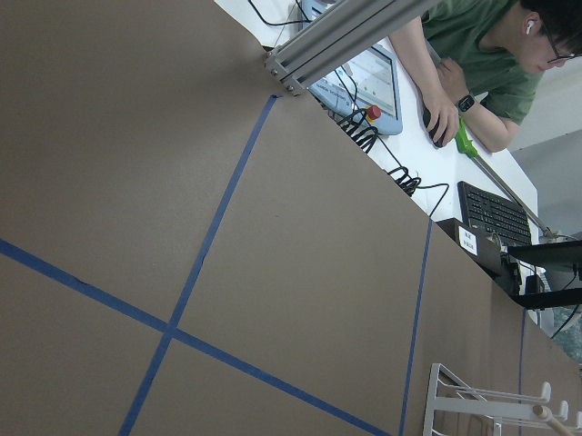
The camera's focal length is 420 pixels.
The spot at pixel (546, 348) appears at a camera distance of 104.6 centimeters.
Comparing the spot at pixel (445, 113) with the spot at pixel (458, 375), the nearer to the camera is the spot at pixel (458, 375).
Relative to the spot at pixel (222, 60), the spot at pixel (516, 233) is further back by 77.1 centimeters.
